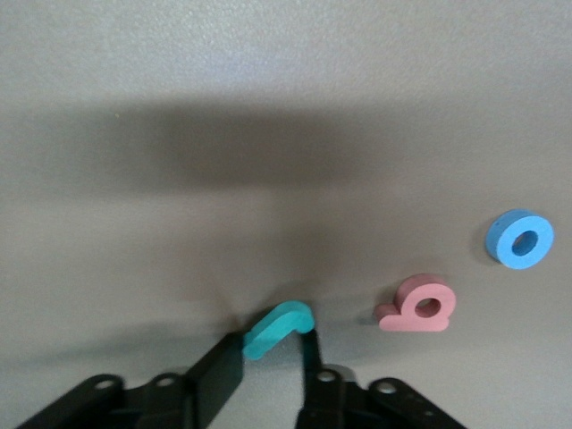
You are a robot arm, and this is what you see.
<question>Distance, the spot at (146, 348) to the spot at (194, 96)? (in meters)</question>
<answer>about 0.106m</answer>
<question>Work out how far the spot at (533, 84) is from the camera's viewpoint. (in meters)</question>
<answer>about 0.124m</answer>
<question>How far back from the lens is the spot at (194, 96)? (in meters)</question>
<answer>about 0.113m</answer>
<question>Guess how far the spot at (164, 120) is from the lens. (in meters)</question>
<answer>about 0.115m</answer>
<question>Camera distance of the spot at (65, 296)? (in meters)</question>
<answer>about 0.134m</answer>
